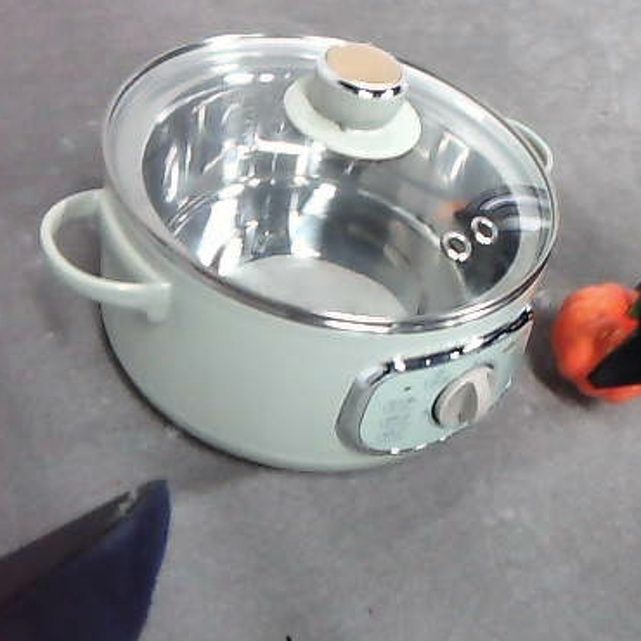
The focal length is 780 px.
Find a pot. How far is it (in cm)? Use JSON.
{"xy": [326, 229], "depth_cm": 53.5}
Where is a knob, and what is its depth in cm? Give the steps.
Location: (465, 401)
Endpoints: (440, 424), (491, 373)
Size in the image = sqrt((491 - 440)**2 + (424 - 373)**2) = 72 px
True size ~ 3.8 cm
Depth = focal length * true size / size in the image = 780 * 3.8 / 72 = 41.2 cm
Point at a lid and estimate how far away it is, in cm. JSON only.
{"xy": [418, 219], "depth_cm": 51.1}
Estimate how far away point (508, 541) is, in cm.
45.6
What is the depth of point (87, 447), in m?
0.428
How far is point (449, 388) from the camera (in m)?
0.392
